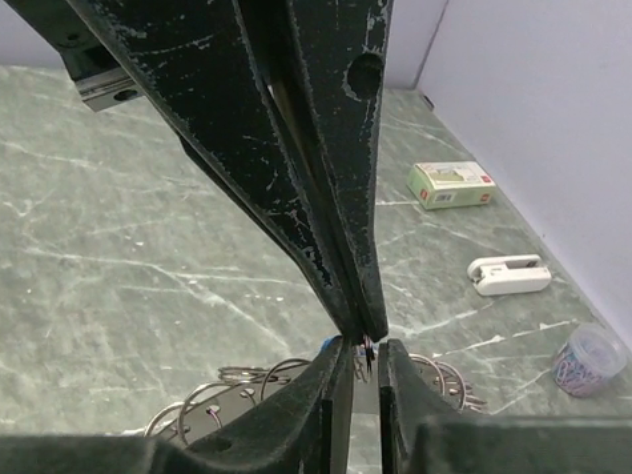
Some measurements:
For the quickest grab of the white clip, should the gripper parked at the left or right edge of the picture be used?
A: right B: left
A: right
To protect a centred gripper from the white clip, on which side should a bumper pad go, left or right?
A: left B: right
B: right
